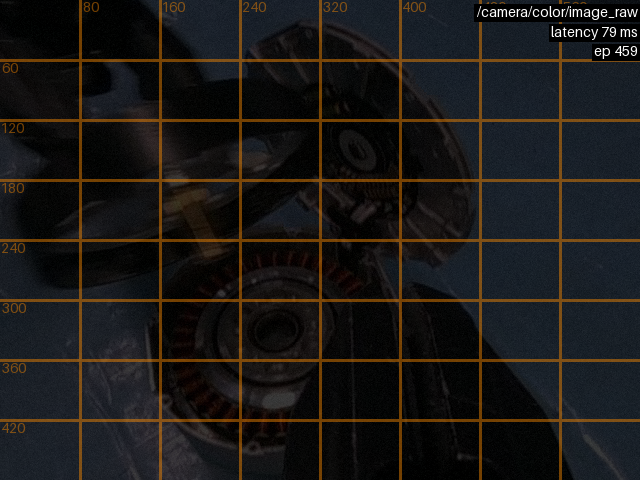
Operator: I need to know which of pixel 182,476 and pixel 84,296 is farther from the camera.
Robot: pixel 84,296
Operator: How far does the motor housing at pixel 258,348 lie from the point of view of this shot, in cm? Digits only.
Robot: 20
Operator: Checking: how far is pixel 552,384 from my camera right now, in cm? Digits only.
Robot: 21
